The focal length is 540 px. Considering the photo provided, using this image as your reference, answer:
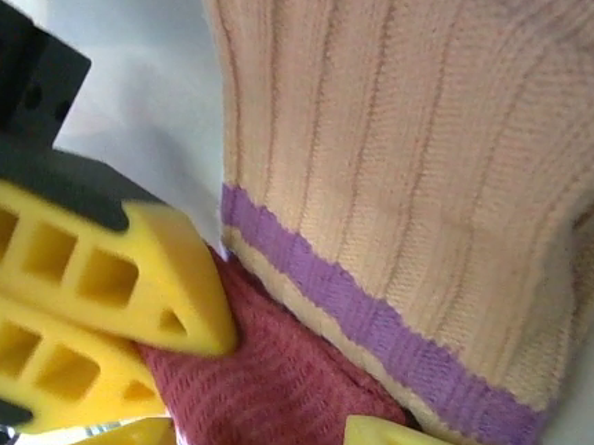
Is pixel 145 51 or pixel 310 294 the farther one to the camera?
pixel 145 51

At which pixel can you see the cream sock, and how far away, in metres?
[408, 154], 0.087 metres

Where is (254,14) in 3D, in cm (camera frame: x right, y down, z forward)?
(-0.8, -4.0, 10.5)

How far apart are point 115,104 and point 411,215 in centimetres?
14.7

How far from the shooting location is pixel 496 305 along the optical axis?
0.079 m

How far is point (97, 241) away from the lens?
0.102 meters

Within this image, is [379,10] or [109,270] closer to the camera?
[379,10]

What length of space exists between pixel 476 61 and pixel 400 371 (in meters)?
0.051

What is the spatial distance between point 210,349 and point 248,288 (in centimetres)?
1.8

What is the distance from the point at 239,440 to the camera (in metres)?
0.096

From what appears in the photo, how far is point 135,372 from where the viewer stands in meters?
0.109

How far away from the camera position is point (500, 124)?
7.4 centimetres

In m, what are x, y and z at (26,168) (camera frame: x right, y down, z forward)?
(-0.050, -0.010, 0.098)

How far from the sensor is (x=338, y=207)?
0.329 feet

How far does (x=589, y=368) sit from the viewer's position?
78 millimetres

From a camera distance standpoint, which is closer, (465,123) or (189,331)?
(465,123)

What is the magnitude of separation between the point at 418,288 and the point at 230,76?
60 millimetres

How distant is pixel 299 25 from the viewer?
98 millimetres
